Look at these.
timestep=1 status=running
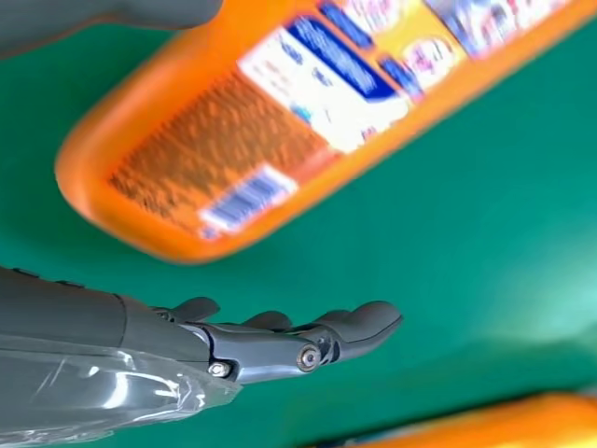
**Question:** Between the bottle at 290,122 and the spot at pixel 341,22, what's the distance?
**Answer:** 0.029m

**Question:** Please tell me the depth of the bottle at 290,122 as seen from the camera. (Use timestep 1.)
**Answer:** 0.115m

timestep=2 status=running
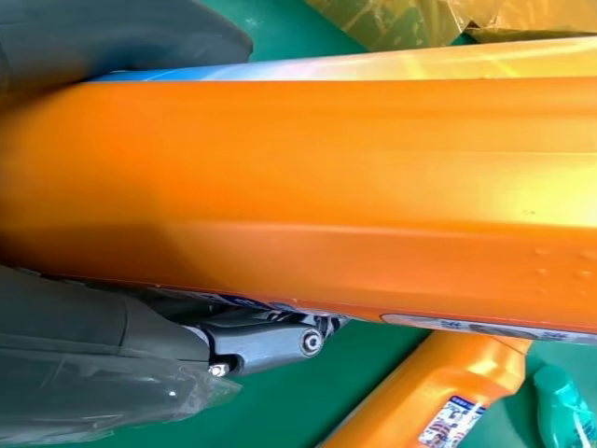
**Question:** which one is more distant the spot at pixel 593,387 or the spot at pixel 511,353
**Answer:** the spot at pixel 593,387

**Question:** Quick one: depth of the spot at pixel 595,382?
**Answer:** 0.349m

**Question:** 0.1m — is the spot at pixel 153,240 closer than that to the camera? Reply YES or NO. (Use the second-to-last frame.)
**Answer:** NO

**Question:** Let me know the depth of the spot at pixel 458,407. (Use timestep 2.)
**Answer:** 0.238m

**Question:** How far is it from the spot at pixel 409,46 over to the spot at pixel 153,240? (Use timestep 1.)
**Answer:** 0.094m

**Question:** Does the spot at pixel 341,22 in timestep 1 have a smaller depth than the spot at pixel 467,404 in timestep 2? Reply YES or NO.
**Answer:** YES

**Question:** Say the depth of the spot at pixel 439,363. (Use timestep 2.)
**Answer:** 0.232m

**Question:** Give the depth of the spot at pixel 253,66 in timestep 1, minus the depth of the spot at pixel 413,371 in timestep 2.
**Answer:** -0.128m

